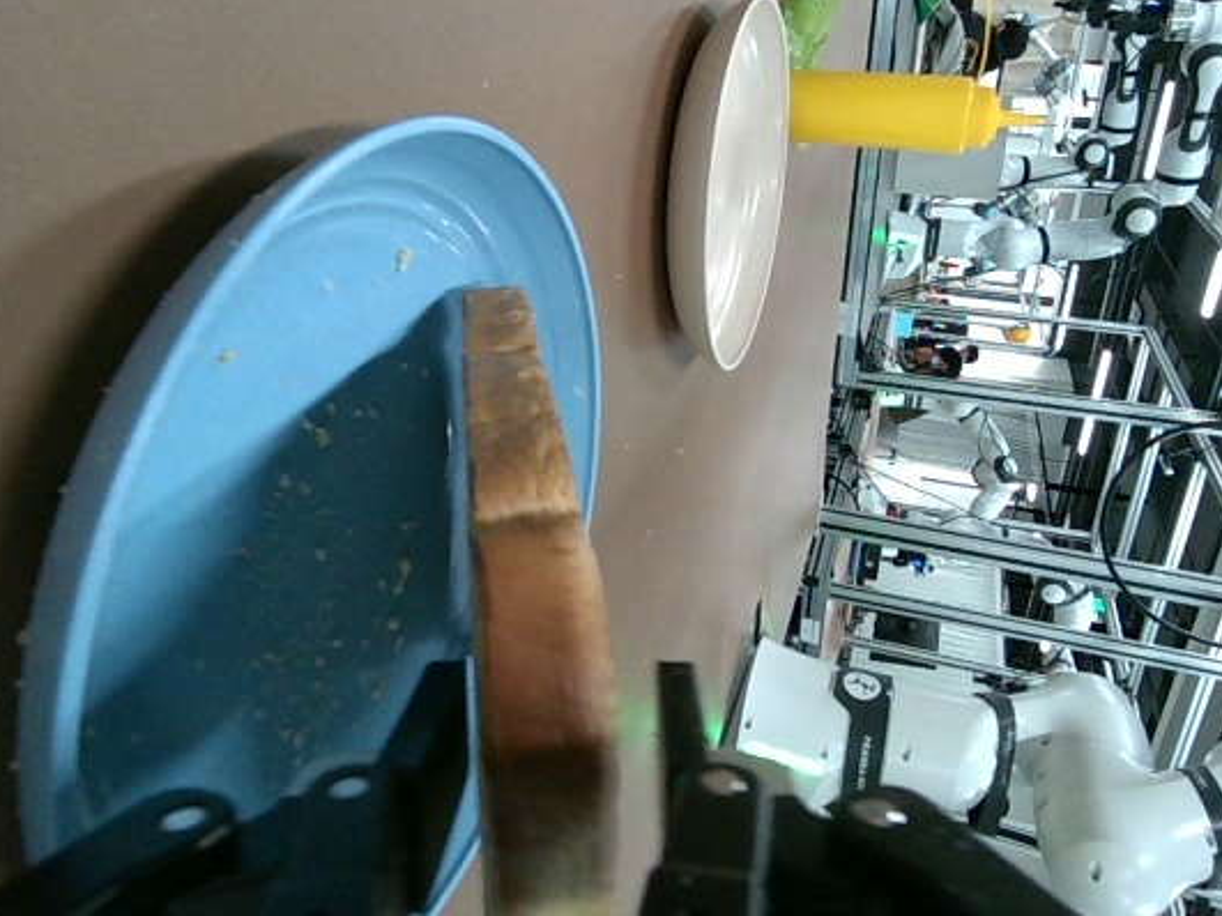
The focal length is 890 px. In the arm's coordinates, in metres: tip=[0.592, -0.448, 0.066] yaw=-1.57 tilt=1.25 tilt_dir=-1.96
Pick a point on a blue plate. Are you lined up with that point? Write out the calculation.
Blue plate: pixel (254, 583)
Where the gripper would land if lowered vertically: (265, 631)
Error right in the picture ≈ 0.001 m
Error up in the picture ≈ 0.013 m
Picture right, in the arm's axes = (cos(yaw), sin(yaw)) = (cos(-1.57), sin(-1.57)) = (0.001, -1.000)
Picture up, in the arm's axes = (-sin(yaw), cos(yaw)) = (1.000, 0.001)
Move = error right × picture right + error up × picture up = 0.001 × (0.001, -1.000) + 0.013 × (1.000, 0.001) = (0.013, -0.001) m
New position = tip + move = (0.592, -0.448) + (0.013, -0.001) = (0.605, -0.449) m
Distance to move = √(0.013² + (-0.001)²) = 0.013 m
Lined up (within 0.02 m)? 0.013 < 0.02, so yes
